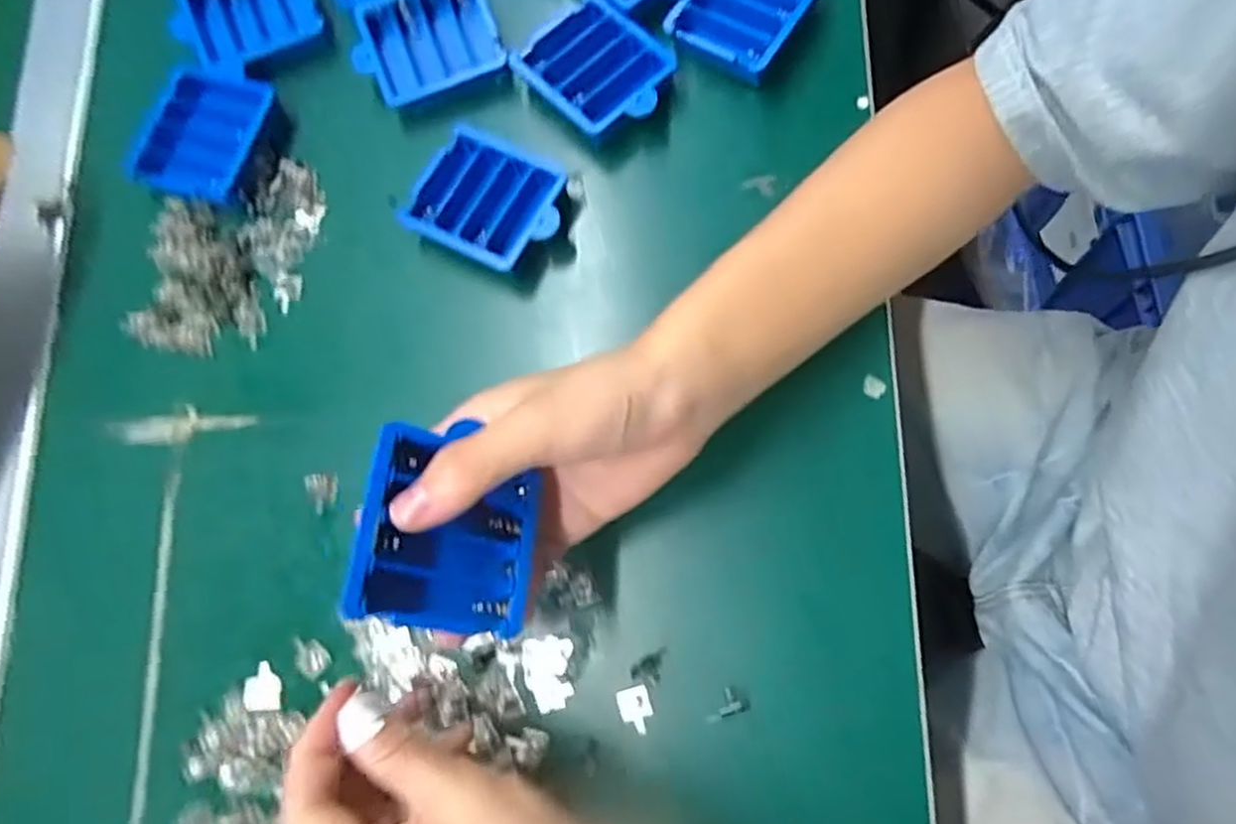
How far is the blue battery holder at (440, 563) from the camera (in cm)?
27.4
